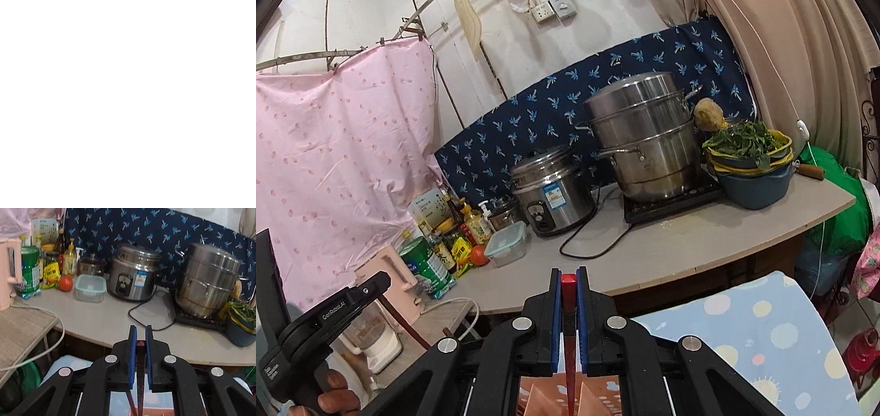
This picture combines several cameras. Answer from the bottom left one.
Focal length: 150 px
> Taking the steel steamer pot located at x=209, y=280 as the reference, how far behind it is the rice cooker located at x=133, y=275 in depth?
Something like 11.6 centimetres.
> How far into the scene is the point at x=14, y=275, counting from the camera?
Around 42.0 centimetres.
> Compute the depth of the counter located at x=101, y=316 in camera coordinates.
Around 60.2 centimetres.
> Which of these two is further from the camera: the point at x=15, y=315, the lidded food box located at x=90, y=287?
the lidded food box located at x=90, y=287
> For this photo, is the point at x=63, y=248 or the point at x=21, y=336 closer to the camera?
Going with the point at x=21, y=336.
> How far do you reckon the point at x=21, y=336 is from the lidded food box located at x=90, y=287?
That's roughly 37.9 centimetres.
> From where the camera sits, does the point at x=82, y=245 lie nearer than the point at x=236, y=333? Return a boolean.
False
